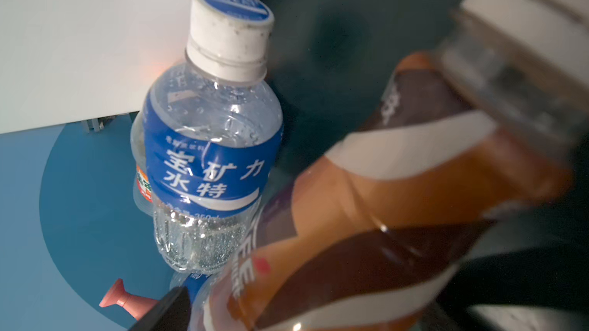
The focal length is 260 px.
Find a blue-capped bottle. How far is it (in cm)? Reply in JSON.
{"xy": [212, 121], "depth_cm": 9.7}
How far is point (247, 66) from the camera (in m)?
0.094
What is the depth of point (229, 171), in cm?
10.6
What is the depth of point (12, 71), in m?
0.114
